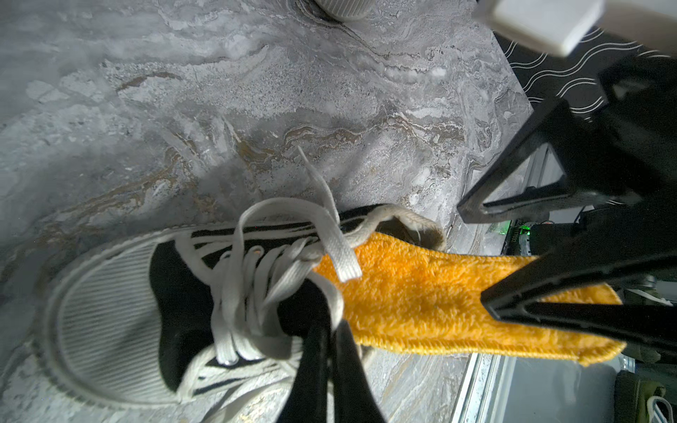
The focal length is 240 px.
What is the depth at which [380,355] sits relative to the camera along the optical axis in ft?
0.741

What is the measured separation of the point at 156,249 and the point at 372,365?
20.0 centimetres

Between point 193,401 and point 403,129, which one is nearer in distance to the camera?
point 193,401

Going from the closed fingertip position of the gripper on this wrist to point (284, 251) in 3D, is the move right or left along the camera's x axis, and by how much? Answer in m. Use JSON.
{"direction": "left", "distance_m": 0.027}

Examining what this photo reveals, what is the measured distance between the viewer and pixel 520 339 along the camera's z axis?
14.2 cm

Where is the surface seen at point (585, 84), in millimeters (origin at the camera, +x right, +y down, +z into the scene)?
(478, -204, 445)

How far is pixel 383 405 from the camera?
0.724ft

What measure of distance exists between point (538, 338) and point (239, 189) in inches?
8.40

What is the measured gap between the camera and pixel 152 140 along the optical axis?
0.517ft

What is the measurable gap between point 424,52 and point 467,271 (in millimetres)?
276

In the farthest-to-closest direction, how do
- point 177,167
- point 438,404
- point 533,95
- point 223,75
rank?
point 533,95
point 438,404
point 223,75
point 177,167

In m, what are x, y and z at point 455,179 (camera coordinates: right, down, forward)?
(0.164, -0.026, 0.315)

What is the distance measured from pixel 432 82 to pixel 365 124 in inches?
5.56

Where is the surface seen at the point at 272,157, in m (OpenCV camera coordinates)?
(-0.050, -0.033, 0.196)

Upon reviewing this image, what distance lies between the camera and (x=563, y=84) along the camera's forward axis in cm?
46.2

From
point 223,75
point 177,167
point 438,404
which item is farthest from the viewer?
point 438,404

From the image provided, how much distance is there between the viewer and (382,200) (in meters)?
0.248

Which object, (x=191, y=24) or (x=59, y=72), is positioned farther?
(x=191, y=24)

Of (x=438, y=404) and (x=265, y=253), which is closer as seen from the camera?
(x=265, y=253)

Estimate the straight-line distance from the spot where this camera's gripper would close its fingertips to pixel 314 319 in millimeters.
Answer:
11

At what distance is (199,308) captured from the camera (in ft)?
0.468

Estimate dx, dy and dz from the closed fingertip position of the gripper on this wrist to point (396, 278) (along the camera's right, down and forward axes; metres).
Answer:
(0.042, -0.002, 0.061)

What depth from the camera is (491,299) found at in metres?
0.131

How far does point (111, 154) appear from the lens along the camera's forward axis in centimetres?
14.7

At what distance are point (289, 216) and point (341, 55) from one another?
6.96 inches

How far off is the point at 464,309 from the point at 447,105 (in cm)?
26.9

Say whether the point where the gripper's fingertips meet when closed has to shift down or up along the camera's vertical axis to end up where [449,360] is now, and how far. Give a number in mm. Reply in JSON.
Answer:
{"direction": "down", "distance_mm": 121}
